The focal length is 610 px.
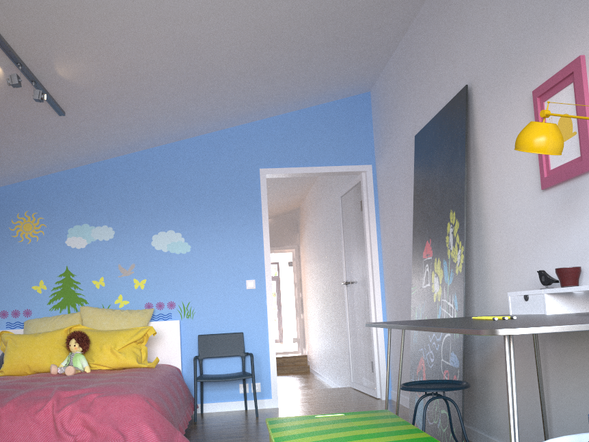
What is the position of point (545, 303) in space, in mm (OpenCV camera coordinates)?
(941, 310, 2264)

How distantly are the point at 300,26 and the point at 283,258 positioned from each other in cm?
830

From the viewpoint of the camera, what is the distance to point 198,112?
4.91 meters

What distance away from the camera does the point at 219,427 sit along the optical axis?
14.3 ft

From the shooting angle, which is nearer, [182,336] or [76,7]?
[76,7]

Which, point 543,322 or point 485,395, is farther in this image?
point 485,395

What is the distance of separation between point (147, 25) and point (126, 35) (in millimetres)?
138

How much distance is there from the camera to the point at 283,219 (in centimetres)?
1208

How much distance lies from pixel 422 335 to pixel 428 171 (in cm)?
107

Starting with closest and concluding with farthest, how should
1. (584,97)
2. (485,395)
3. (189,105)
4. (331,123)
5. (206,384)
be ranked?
(584,97)
(485,395)
(189,105)
(206,384)
(331,123)

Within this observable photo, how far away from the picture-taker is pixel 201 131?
5.41 meters

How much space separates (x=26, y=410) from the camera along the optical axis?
9.93ft

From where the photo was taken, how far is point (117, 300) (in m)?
5.20

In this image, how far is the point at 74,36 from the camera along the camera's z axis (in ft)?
10.6

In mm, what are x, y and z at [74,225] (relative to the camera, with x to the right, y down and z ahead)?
(-1923, 43, 5264)

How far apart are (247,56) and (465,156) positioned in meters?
1.66

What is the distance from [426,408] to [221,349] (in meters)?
2.78

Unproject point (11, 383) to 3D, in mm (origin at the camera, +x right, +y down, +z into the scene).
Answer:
(-1750, 1006, 3670)

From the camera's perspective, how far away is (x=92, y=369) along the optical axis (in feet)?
14.6

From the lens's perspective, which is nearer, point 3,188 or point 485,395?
point 485,395

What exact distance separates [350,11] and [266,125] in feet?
5.90

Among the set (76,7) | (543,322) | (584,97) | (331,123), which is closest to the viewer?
(543,322)

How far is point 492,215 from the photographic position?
125 inches
